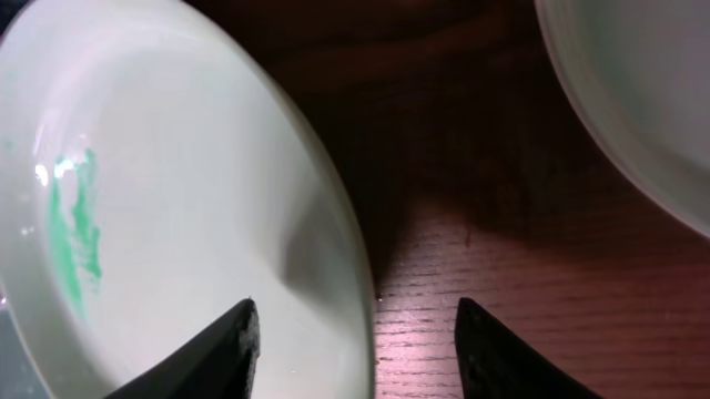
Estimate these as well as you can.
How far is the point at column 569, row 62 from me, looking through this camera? 0.091m
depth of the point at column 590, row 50 0.092m
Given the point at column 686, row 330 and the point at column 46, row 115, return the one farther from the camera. the point at column 46, row 115
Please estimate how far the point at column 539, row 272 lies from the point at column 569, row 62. 0.066m
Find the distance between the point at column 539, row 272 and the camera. 0.119m
